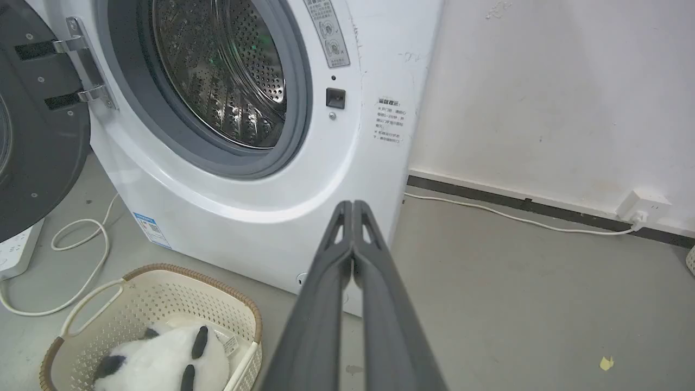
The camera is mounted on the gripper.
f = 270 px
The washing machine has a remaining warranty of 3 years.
which of point (494,55) and point (79,100) does the camera see from farther away Answer: Farther: point (494,55)
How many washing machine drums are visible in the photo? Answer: There is one washing machine drum visible.
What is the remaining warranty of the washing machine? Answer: 3 years
Camera distance of the basket seen at (163,304)? Answer: 0.554 m from the camera.
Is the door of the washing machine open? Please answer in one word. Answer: Yes
between point (508,127) and point (271,342) which is further from camera Answer: Point (508,127) lies farther out.
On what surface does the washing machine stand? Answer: A grey floor
The plush laundry seen at (163,361) — depth? Answer: Estimated at 0.410 m.
